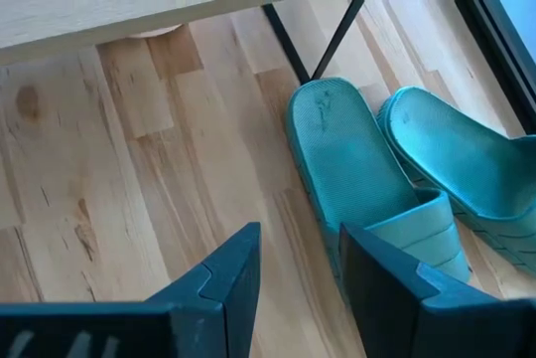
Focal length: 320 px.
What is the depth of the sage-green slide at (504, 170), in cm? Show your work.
True size ≈ 10.7 cm
Edges: (463, 221), (534, 135)
Size in the image = √((534 - 463)² + (221 - 135)²) = 112 px
Distance from the camera = focal length · true size / size in the image = 320 · 10.7 / 112 = 30.6 cm
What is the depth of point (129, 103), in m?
0.29
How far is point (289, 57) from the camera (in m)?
0.33
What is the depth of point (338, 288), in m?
0.28
